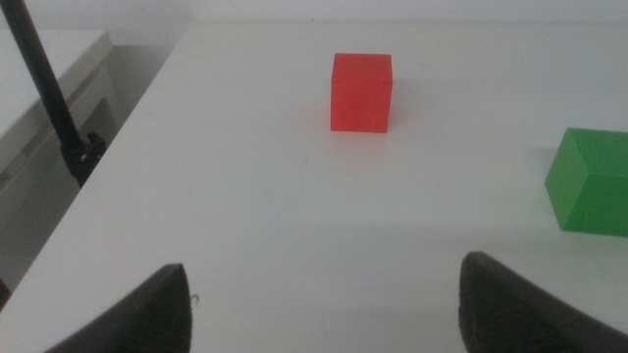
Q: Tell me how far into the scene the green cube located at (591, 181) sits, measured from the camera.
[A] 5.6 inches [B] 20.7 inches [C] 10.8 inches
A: C
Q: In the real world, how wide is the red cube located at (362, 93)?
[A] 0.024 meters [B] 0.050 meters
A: B
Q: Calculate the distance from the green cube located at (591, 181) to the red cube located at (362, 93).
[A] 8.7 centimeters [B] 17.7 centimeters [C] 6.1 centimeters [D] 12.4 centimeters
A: B
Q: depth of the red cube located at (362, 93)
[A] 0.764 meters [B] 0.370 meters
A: B
